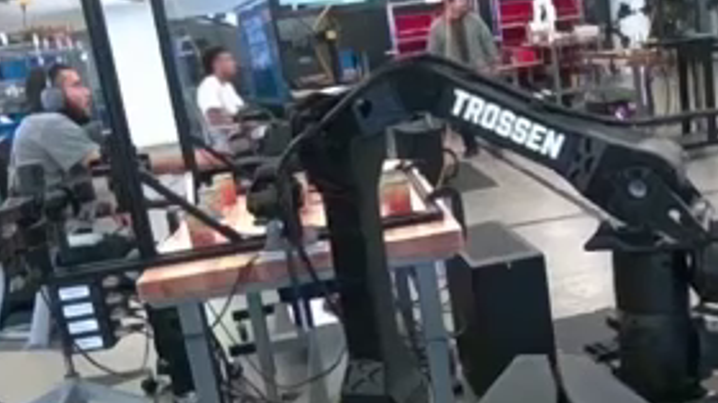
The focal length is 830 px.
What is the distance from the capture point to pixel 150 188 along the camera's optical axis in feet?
7.831

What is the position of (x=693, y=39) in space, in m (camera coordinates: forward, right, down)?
(5.157, 2.150, -1.038)

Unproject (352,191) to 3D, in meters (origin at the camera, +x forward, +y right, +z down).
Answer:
(0.694, -0.002, -0.008)

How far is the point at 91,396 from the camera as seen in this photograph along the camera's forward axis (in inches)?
127.19

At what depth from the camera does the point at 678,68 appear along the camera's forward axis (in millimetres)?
5212

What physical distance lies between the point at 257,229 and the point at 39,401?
1.482 metres

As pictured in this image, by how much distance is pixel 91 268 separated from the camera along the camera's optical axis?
2.162m

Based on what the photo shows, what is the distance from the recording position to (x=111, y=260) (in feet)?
7.275

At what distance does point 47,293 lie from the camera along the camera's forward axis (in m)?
2.167

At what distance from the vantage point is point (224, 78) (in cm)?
421.4

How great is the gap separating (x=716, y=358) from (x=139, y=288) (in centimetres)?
162.0

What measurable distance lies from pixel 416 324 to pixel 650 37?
368.7 centimetres

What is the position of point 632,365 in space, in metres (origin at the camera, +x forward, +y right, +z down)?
(0.625, 0.215, 0.129)

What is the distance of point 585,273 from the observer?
403.2 centimetres

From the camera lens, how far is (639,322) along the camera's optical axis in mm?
612

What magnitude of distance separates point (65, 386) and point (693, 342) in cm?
302.4
